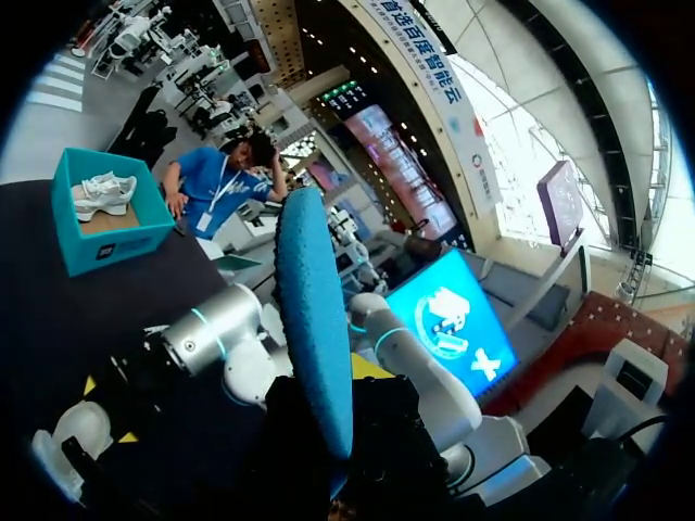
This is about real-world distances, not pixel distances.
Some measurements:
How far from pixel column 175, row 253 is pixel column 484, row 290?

Approximately 367.3 cm

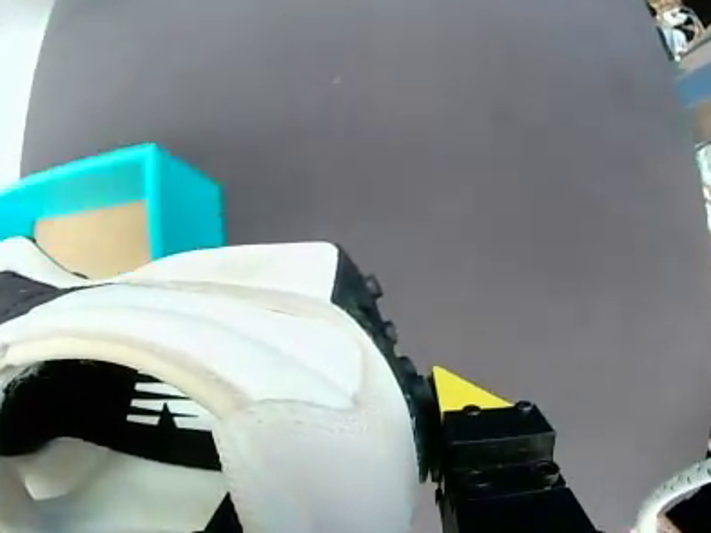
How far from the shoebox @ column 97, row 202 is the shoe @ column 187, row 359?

Approximately 37.6 cm

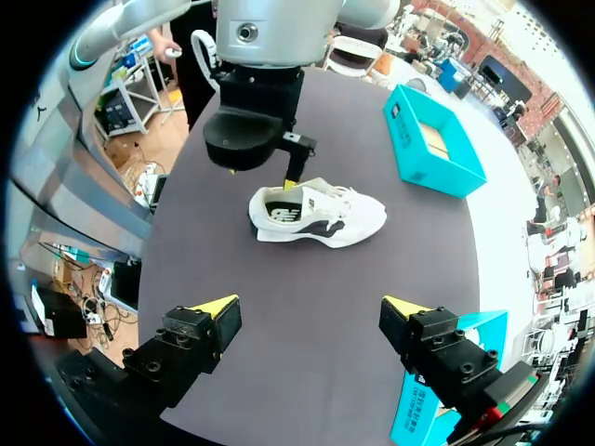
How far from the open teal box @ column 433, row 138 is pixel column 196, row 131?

Approximately 87.6 cm

